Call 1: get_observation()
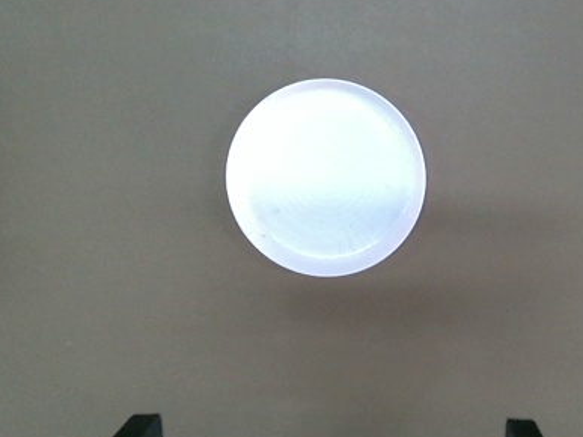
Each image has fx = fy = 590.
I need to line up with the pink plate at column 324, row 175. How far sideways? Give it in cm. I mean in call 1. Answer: Left: 3.5 centimeters
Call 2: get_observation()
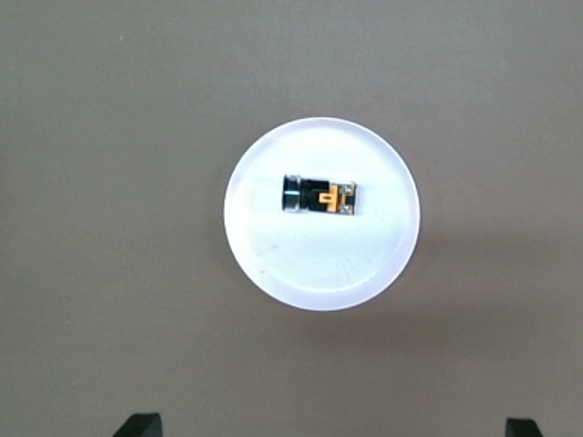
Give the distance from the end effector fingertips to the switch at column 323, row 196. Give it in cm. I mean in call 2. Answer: 40.1 centimeters
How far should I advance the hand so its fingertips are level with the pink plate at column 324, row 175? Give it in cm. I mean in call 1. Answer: 39.5 centimeters
